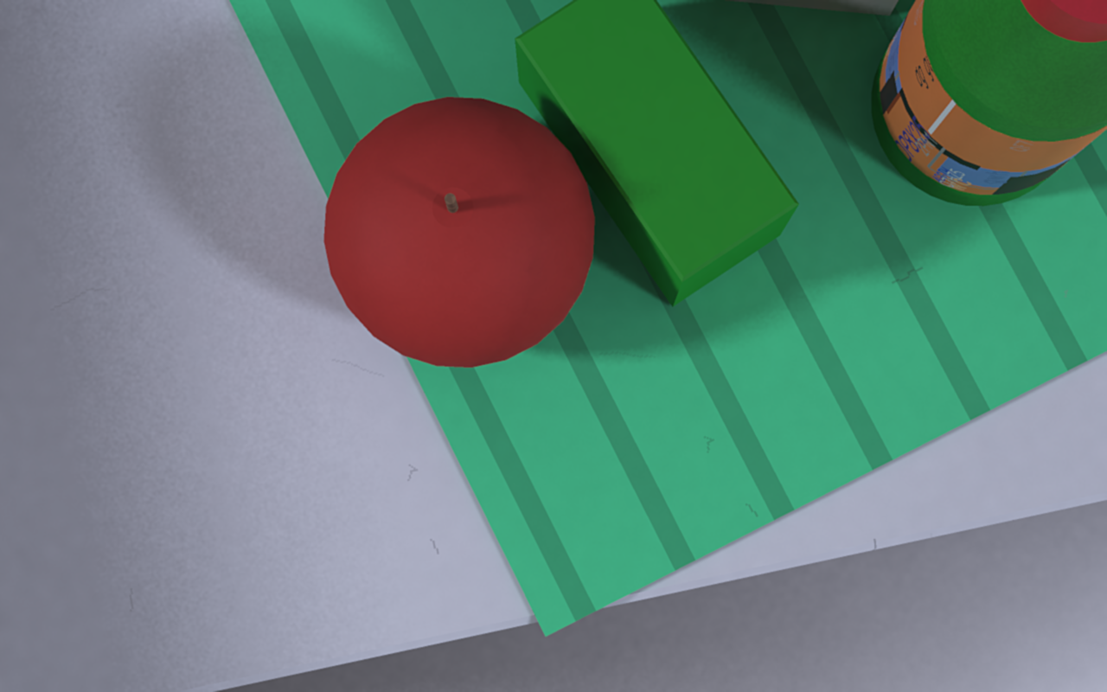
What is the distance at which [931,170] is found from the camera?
0.477 meters

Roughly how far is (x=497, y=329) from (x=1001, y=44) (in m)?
0.131

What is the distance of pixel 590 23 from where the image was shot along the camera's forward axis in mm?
460

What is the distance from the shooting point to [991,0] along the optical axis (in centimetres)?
40.1

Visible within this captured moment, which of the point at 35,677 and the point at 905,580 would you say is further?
the point at 905,580

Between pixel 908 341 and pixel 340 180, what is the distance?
0.154m

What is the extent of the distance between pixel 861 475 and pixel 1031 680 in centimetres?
70.5

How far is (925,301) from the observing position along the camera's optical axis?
494 mm

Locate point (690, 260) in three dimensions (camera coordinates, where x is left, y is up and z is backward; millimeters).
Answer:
(-33, 20, -452)

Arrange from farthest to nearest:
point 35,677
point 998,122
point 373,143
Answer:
1. point 35,677
2. point 373,143
3. point 998,122

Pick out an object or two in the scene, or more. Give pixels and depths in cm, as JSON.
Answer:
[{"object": "block", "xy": [654, 139], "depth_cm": 45.6}]

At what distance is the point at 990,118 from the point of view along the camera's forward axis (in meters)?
0.419

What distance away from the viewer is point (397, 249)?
0.437m

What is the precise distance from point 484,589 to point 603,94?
0.427 ft

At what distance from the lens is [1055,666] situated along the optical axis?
44.93 inches

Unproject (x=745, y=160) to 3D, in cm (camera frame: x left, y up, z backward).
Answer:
(-4.6, 4.5, -45.5)

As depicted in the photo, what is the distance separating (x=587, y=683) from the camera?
3.746 ft

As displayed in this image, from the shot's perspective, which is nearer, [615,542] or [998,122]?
[998,122]
